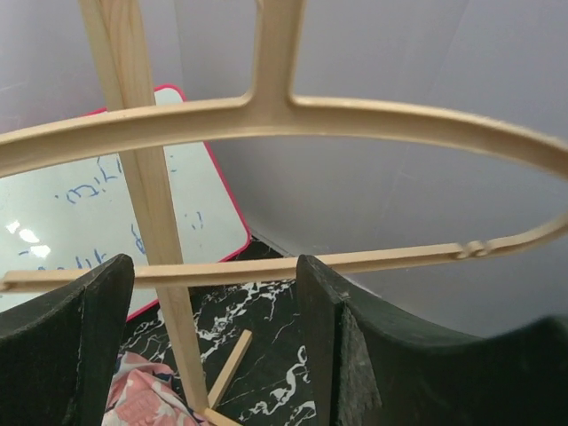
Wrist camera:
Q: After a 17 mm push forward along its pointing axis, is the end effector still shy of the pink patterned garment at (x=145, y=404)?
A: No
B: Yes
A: B
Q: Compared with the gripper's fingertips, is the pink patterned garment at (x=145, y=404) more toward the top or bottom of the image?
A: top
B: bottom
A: B
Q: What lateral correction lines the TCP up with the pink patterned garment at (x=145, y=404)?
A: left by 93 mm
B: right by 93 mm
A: A
